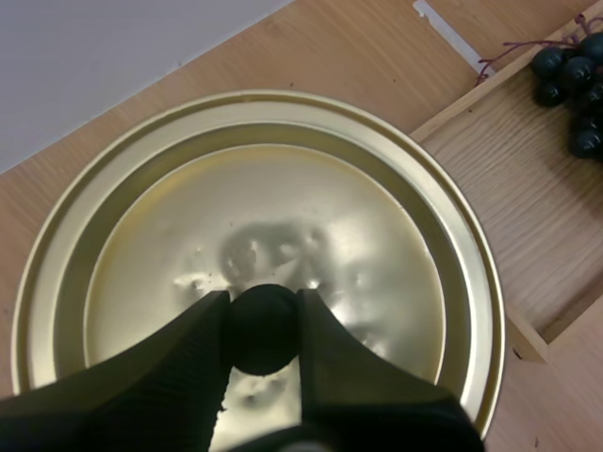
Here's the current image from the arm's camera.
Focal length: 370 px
The spot at x=427, y=78 or the spot at x=41, y=195, which one's closer? Tell me briefly.
=> the spot at x=41, y=195
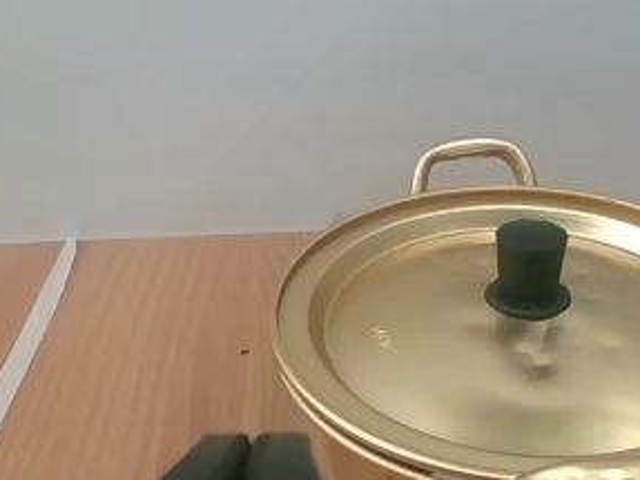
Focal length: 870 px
The black knob seen at x=527, y=269 or the spot at x=266, y=331, which one's closer? Tell me briefly.
=> the black knob seen at x=527, y=269
